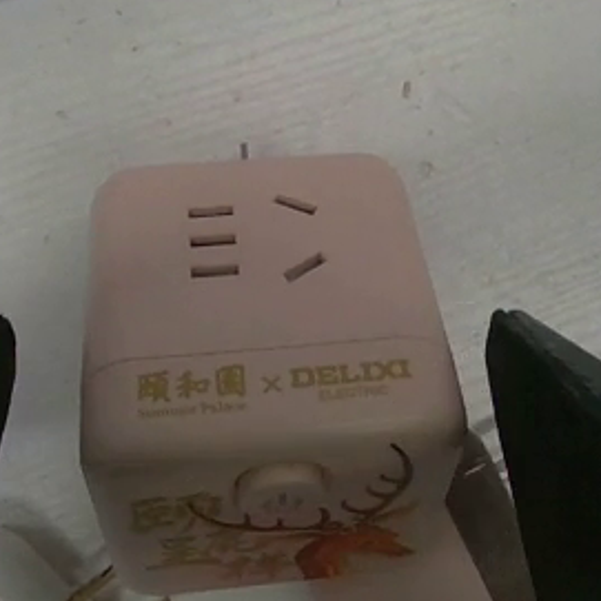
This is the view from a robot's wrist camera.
the plug at pixel (273, 429) camera depth: 117mm
the plug at pixel (273, 429) - width: 53mm
